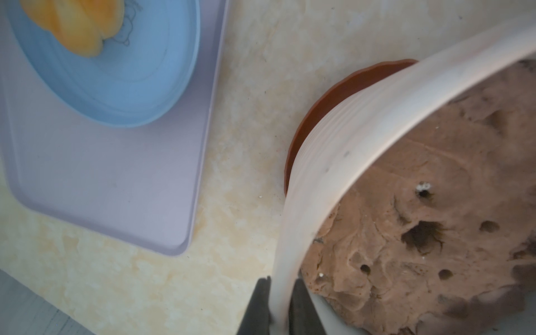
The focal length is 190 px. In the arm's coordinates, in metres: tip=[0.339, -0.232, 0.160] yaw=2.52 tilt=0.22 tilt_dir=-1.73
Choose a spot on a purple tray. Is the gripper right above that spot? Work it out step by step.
Purple tray: pixel (112, 180)
Going straight down, the gripper lands at: (283, 187)
Error right in the picture ≈ -0.225 m
Error up in the picture ≈ 0.001 m
Picture right, in the arm's axes = (cos(yaw), sin(yaw)) = (cos(2.52), sin(2.52)) = (-0.813, 0.582)
Picture up, in the arm's axes = (-sin(yaw), cos(yaw)) = (-0.582, -0.813)
Move = error right * picture right + error up * picture up = -0.225 * (-0.813, 0.582) + 0.001 * (-0.582, -0.813) = (0.182, -0.132) m
New position = tip + move = (0.339, -0.232) + (0.182, -0.132) = (0.521, -0.364) m
Distance to move = sqrt(0.182^2 + (-0.132)^2) = 0.225 m
Lined up (within 0.02 m)? 0.225 >= 0.02, so no
